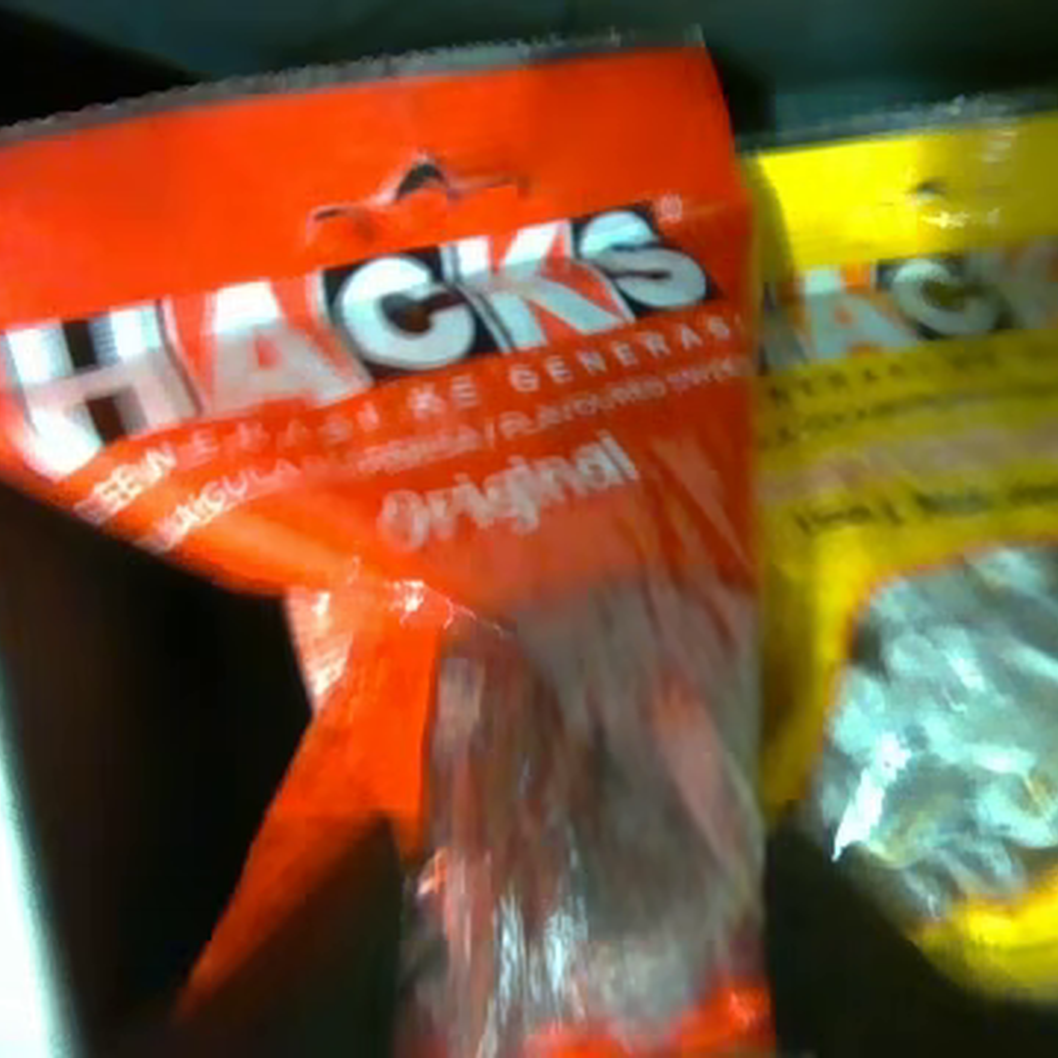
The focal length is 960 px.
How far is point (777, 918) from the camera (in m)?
0.079
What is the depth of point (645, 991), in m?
0.087
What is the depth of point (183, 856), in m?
0.154
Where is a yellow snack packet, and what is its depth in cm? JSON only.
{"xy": [983, 239], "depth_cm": 16.6}
